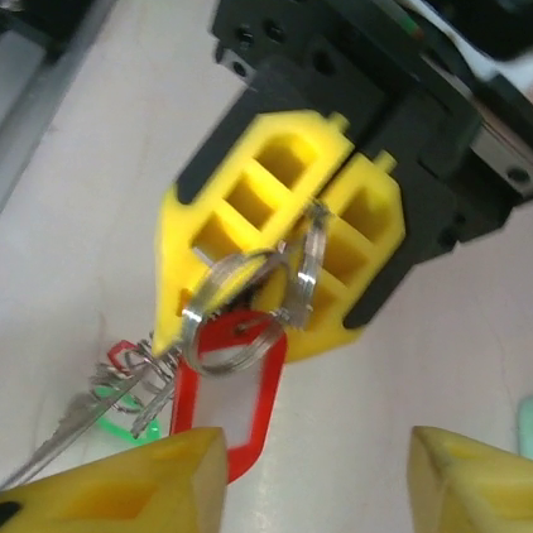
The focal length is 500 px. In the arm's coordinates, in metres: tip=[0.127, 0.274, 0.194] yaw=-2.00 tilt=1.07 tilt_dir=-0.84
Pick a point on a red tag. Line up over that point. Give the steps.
Red tag: at (233, 394)
Where the gripper would land: (78, 490)
Error right in the picture ~ -0.015 m (as if seen from straight overhead; perspective puts the point's pixel right of the landing spot)
Error up in the picture ~ 0.011 m
Picture right, in the arm's axes = (cos(yaw), sin(yaw)) = (cos(-2.00), sin(-2.00)) = (-0.416, -0.909)
Picture up, in the arm's axes = (-sin(yaw), cos(yaw)) = (0.909, -0.416)
Move = error right * picture right + error up * picture up = -0.015 * (-0.416, -0.909) + 0.011 * (0.909, -0.416) = (0.016, 0.009) m
Target = tip + move = (0.127, 0.274) + (0.016, 0.009) = (0.143, 0.283) m
Length of the move = sqrt(0.016**2 + 0.009**2) = 0.018 m
Lined up already (within 0.02 m)? 0.018 < 0.02, so yes
